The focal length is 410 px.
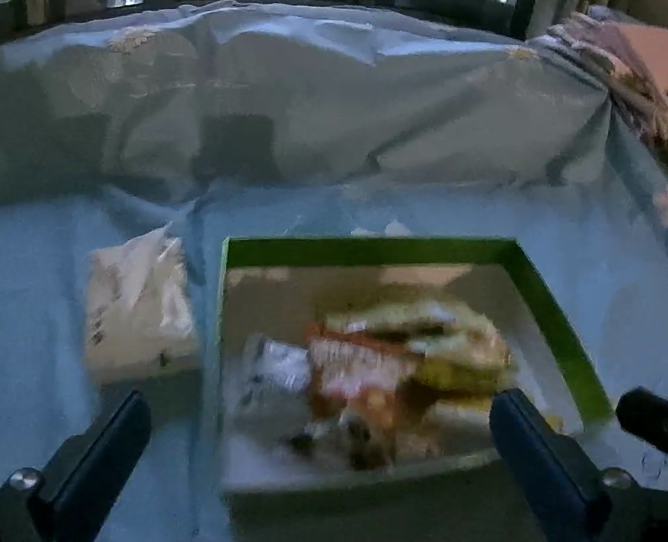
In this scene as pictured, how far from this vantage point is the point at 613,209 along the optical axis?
56.8cm

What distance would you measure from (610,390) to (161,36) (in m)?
0.658

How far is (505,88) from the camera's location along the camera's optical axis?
22.35 inches

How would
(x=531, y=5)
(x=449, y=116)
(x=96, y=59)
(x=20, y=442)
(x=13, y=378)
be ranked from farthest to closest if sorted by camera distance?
1. (x=531, y=5)
2. (x=449, y=116)
3. (x=96, y=59)
4. (x=13, y=378)
5. (x=20, y=442)

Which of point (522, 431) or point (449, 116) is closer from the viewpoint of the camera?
point (522, 431)

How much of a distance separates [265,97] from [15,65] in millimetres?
389

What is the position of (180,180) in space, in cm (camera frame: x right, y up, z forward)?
(-18.8, 11.1, 46.5)

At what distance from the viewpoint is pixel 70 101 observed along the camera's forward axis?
429 millimetres

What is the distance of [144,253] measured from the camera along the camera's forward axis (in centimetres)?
28.0

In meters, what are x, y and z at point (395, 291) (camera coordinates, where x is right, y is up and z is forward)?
(0.055, -0.018, 0.365)

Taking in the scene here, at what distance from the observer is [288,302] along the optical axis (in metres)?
0.342

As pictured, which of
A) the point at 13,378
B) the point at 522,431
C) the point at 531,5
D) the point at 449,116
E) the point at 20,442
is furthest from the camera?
the point at 531,5

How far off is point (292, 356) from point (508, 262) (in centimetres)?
22.8

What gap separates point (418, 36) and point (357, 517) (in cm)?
63.1

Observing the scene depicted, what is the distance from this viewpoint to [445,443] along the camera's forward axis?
0.247 m

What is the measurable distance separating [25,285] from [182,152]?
0.259 m

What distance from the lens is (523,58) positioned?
55.5 centimetres

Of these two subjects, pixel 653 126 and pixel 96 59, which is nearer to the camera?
pixel 96 59

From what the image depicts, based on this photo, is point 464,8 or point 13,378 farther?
point 464,8

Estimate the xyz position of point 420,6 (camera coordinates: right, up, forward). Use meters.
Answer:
(0.287, 0.867, 1.113)

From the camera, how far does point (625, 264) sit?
0.468 m

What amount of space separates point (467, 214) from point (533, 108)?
0.891ft

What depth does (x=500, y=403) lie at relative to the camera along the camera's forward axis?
104 millimetres
